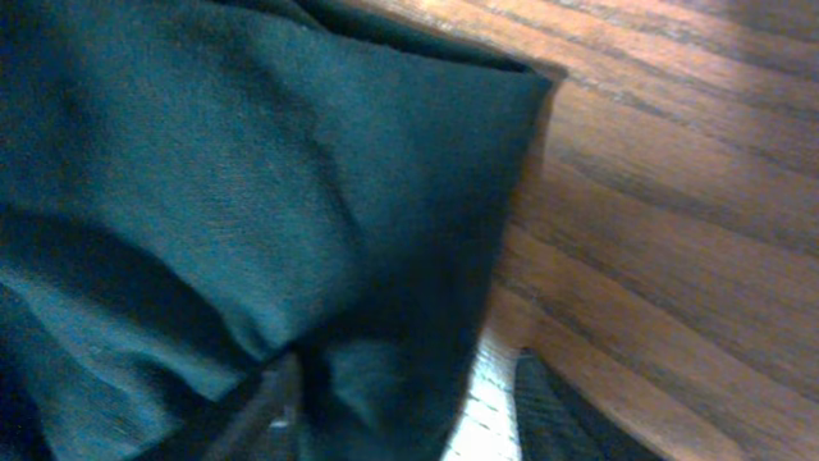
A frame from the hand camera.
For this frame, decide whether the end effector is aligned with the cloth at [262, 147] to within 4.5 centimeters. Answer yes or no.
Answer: no
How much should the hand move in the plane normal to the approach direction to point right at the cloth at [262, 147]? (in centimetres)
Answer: 3.7 to the left / 4.6 up
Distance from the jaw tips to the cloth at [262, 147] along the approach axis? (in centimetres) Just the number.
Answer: 3.4
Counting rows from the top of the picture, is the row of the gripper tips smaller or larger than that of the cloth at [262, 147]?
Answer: larger
